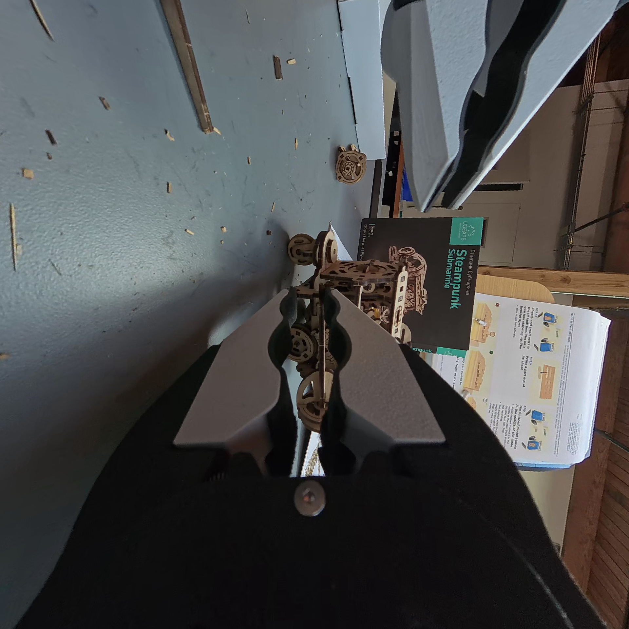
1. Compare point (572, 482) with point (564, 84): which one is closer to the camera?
point (572, 482)
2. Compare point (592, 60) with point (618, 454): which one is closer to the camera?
point (618, 454)
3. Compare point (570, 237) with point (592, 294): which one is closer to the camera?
point (592, 294)
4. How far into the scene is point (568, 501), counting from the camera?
3.43 metres
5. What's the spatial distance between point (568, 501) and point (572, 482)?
0.26 metres
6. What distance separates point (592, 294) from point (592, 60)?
3.77 metres
